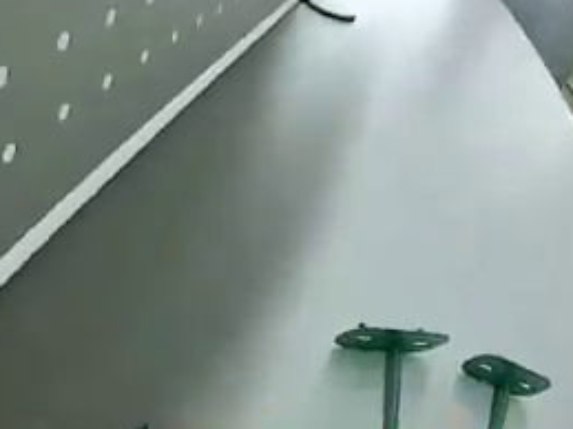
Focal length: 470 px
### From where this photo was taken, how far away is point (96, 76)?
Roughly 14.2 centimeters.

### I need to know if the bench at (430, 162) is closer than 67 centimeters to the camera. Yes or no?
Yes

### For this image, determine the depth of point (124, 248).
About 16.5 centimeters.

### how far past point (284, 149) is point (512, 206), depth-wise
Approximately 4.6 centimeters.

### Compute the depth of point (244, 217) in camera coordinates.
Approximately 19.5 centimeters.

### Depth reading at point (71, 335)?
13.4 centimeters from the camera.

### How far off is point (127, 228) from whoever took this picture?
It's roughly 17.1 centimeters from the lens.

